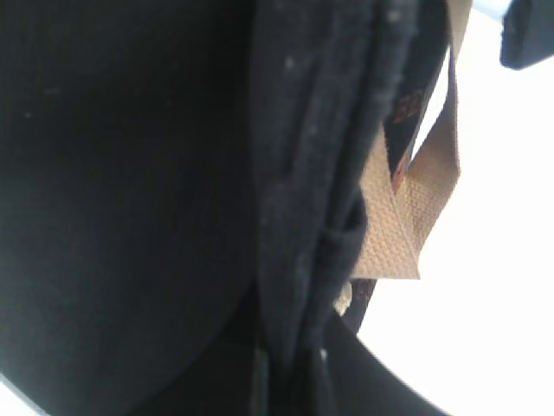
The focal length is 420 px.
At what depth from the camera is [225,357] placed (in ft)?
0.256

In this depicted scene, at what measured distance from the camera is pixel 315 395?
0.218ft

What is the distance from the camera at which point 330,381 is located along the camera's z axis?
0.070 meters

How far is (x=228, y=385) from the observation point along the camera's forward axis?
0.069 meters
